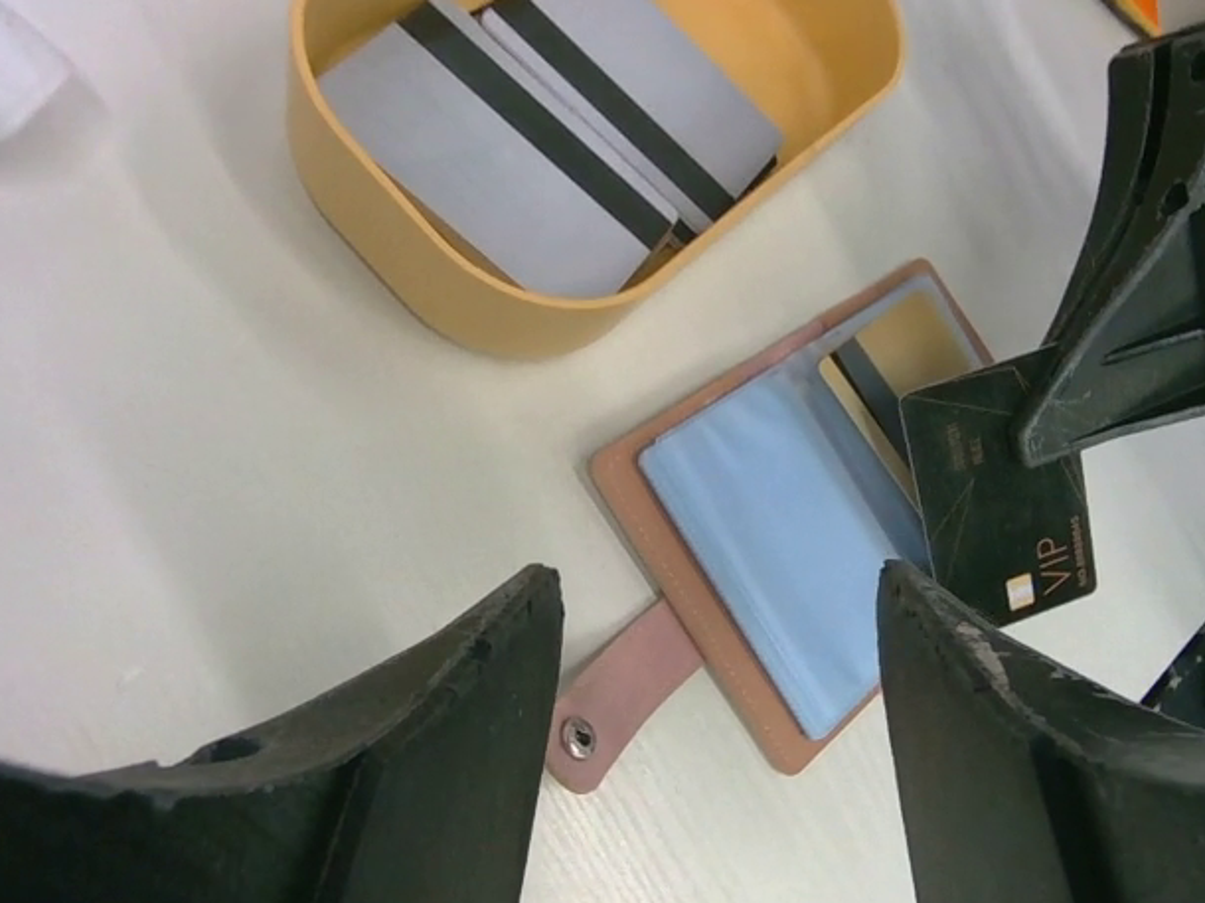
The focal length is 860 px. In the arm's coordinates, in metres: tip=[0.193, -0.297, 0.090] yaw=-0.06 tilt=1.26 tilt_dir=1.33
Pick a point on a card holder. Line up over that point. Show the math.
Card holder: at (781, 641)
Going straight down, the gripper lands at: (566, 641)
Error right in the image ≈ 0.060 m
Error up in the image ≈ 0.004 m
Image right, in the arm's axes = (cos(yaw), sin(yaw)) = (cos(-0.06), sin(-0.06)) = (0.998, -0.060)
Image up, in the arm's axes = (-sin(yaw), cos(yaw)) = (0.060, 0.998)
Move = error right × image right + error up × image up = 0.060 × (0.998, -0.060) + 0.004 × (0.060, 0.998) = (0.060, 0.000) m
Target = tip + move = (0.193, -0.297) + (0.060, 0.000) = (0.253, -0.297) m
Length of the move = √(0.060² + 0.000²) = 0.060 m
Lined up before the move (within 0.02 m)? 0.060 ≥ 0.02, so no
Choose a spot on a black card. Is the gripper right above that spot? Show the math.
Black card: at (1002, 508)
Going straight down, the gripper lands at: (566, 641)
Error right in the image ≈ 0.123 m
Error up in the image ≈ 0.043 m
Image right, in the arm's axes = (cos(yaw), sin(yaw)) = (cos(-0.06), sin(-0.06)) = (0.998, -0.060)
Image up, in the arm's axes = (-sin(yaw), cos(yaw)) = (0.060, 0.998)
Move = error right × image right + error up × image up = 0.123 × (0.998, -0.060) + 0.043 × (0.060, 0.998) = (0.125, 0.036) m
Target = tip + move = (0.193, -0.297) + (0.125, 0.036) = (0.318, -0.261) m
Length of the move = √(0.125² + 0.036²) = 0.130 m
Lined up (within 0.02 m)? 0.130 ≥ 0.02, so no
